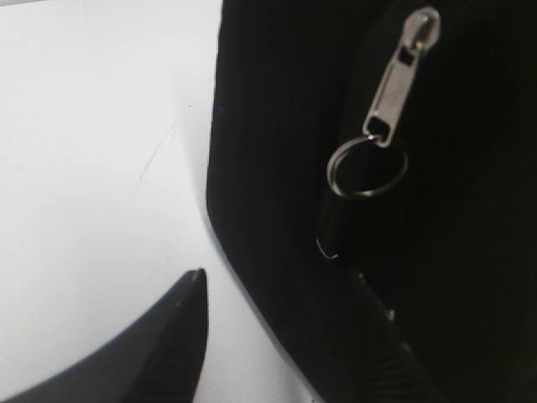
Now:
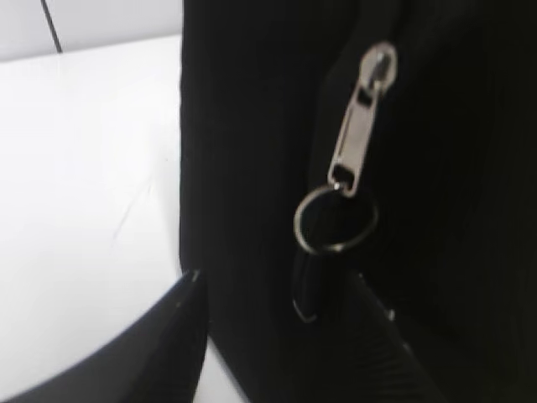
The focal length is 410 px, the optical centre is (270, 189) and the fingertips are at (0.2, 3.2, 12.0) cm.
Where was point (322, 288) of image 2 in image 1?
[347, 231]
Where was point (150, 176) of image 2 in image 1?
[174, 122]
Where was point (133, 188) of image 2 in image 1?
[158, 130]
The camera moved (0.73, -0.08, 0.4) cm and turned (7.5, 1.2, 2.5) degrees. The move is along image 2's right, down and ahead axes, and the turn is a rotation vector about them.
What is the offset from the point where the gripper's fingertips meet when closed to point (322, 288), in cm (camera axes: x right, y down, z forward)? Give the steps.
Match in image 1: (347, 231)
Lens distortion: small
With the camera's turn undone = (347, 231) rotated by (-7.5, -1.2, -2.5) degrees = (343, 283)
Shift in x = 343 − 322 = 21 px
Pixels from centre = 343 − 270 = 73 px
Depth = (focal length × move right − pixels from centre × move ahead) ÷ shift = (410 × 0.73 − 73 × 0.4) ÷ 21 = (299.3 − 29.2) ÷ 21 = 270.1 ÷ 21 = 12.9 cm
Right of the camera = (x − centre x) × depth ÷ focal length = (322 − 270) × 12.9 ÷ 410 = 1.6 cm
Down from the camera = (y − centre y) × depth ÷ focal length = (288 − 189) × 12.9 ÷ 410 = 3.1 cm
From the fingertips = (right, down, depth) − fingertips = (1.6, 3.1, 12.9) − (0.2, 3.2, 12.0) = (1.4, -0.1, 0.9) cm
Would closing now pinch that exact spot? maybe
